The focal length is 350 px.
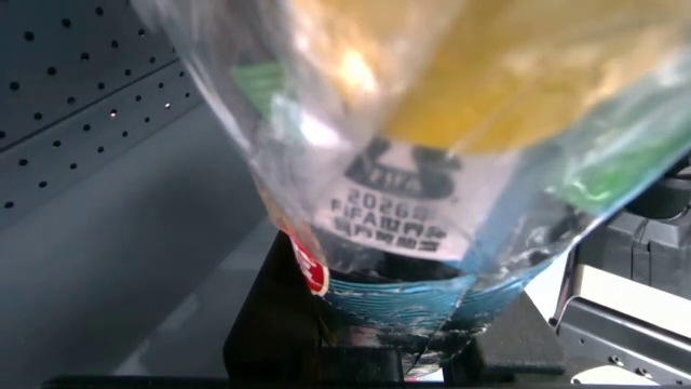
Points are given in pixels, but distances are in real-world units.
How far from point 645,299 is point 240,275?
0.461 meters

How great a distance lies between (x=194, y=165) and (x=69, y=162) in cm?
9.5

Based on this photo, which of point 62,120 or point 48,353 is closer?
point 48,353

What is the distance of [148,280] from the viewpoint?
24.4 centimetres

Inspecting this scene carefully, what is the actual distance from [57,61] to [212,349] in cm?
23.2

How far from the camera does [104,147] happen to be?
1.007 ft

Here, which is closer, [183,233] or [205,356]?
[205,356]

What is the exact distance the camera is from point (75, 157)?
288mm

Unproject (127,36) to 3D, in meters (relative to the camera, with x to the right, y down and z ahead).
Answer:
(-0.179, -0.133, 0.287)

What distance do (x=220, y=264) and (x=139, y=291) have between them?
0.178 ft

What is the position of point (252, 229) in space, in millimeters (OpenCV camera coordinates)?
(-75, 25, 282)

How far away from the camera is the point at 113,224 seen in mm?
270

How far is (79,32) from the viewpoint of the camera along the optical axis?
257 millimetres

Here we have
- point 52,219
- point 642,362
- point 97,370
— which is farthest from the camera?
point 642,362

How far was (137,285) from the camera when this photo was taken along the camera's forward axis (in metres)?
0.240

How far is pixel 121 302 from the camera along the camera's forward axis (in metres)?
0.231

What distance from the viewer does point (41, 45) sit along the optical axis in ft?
0.791

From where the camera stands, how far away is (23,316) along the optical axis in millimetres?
217

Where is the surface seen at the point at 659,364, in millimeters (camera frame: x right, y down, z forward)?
(345, 184, 390)

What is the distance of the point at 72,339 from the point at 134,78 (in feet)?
0.704

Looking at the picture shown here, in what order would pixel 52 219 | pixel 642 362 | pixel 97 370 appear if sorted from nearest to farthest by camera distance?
pixel 97 370 < pixel 52 219 < pixel 642 362

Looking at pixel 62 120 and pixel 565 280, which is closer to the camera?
pixel 62 120

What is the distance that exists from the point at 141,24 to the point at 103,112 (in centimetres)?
8.1
